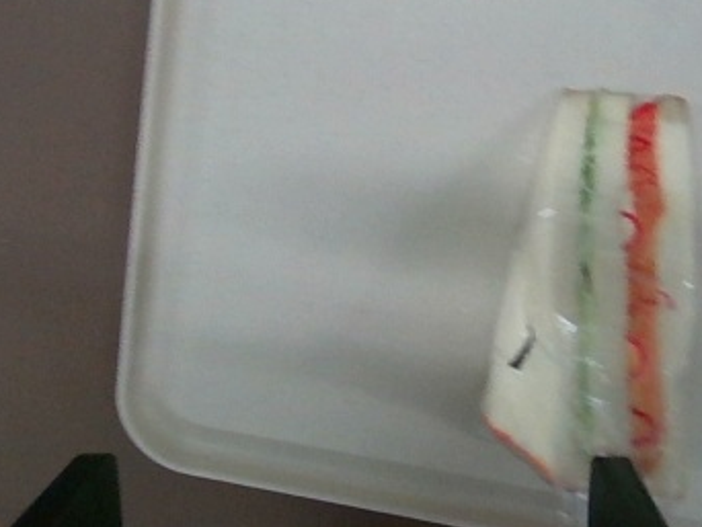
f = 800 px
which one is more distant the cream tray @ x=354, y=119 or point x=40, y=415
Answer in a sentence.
In terms of distance to the camera, between the cream tray @ x=354, y=119 and point x=40, y=415 the larger belongs to point x=40, y=415.
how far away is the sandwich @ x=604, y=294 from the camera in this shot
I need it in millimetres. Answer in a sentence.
Along the camera's viewing axis, the sandwich @ x=604, y=294 is 230 mm out.
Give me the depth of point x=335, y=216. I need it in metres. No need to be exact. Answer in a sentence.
The camera is separated from point x=335, y=216 by 0.32 m.
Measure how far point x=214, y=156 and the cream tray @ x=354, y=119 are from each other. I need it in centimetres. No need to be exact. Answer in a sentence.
Measured point to point, point x=214, y=156 and the cream tray @ x=354, y=119 are 6 cm apart.
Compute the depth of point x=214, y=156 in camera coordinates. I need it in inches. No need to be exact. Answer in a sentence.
Point x=214, y=156 is at a depth of 13 in.
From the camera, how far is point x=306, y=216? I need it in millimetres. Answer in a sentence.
The distance between the lens and point x=306, y=216 is 323 mm.
